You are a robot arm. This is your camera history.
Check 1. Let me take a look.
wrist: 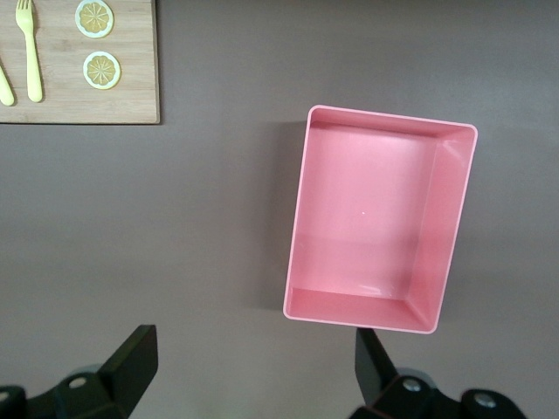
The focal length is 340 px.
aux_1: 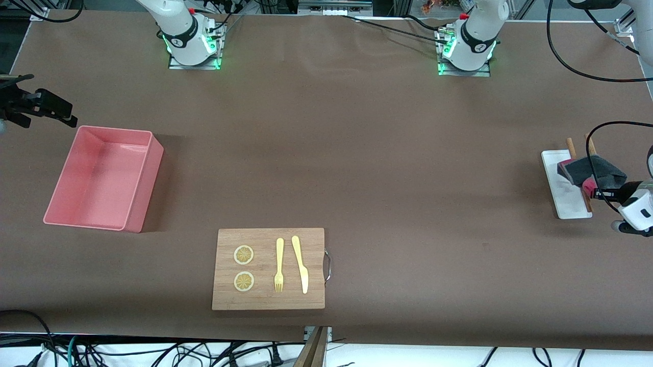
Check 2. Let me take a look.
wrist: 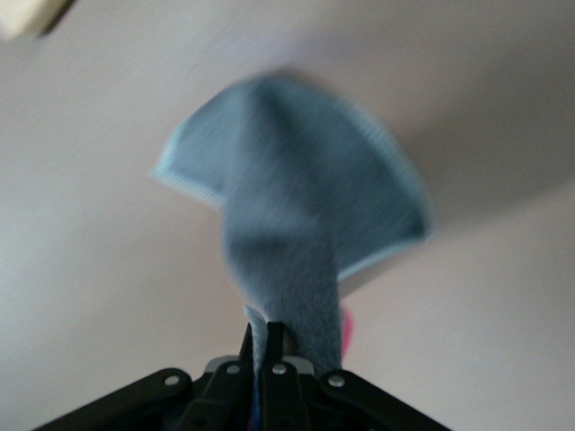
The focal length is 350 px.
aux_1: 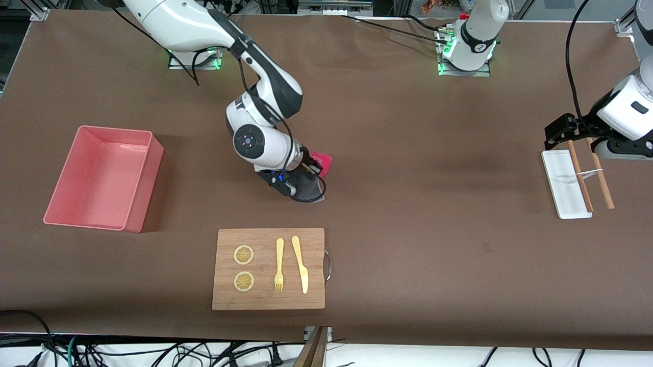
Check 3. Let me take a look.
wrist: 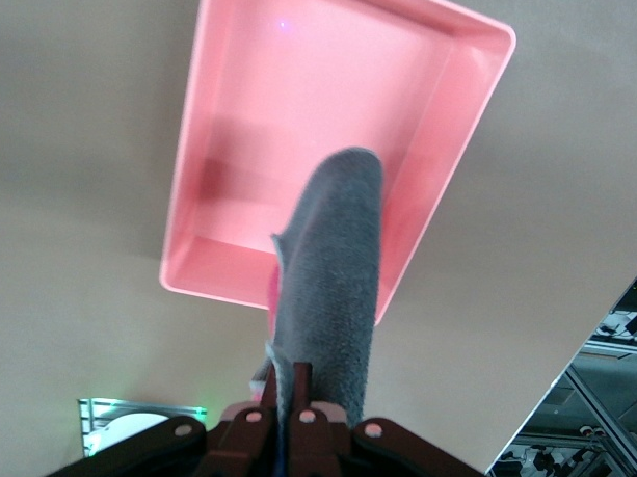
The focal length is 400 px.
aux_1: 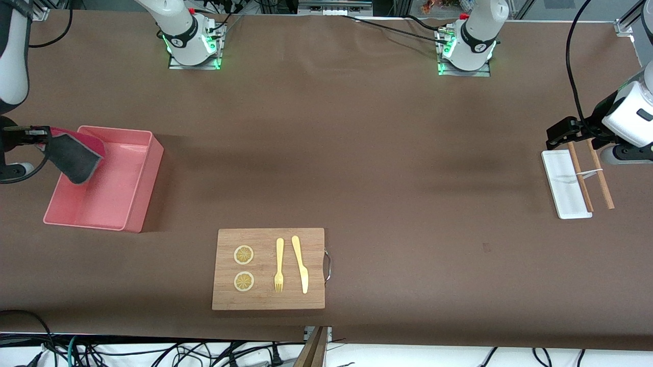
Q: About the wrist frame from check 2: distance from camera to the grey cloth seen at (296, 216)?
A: 182mm.
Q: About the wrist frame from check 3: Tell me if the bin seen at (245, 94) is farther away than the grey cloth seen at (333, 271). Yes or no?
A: yes
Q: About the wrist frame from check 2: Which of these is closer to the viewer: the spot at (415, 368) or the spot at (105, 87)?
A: The spot at (105, 87) is closest.
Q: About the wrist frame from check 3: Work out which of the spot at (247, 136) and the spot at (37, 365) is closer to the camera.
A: The spot at (247, 136), by the look of it.
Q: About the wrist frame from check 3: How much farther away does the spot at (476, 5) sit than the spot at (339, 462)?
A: Just about 296mm.
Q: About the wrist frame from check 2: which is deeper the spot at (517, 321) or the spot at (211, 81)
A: I'd go with the spot at (517, 321).
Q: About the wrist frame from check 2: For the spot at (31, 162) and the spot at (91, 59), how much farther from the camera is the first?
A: 35mm behind.
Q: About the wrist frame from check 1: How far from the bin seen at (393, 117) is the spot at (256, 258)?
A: That's roughly 326mm.
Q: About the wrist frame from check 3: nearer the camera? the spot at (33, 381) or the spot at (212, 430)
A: That's the spot at (212, 430).
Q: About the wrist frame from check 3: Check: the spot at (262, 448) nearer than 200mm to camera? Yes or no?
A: yes
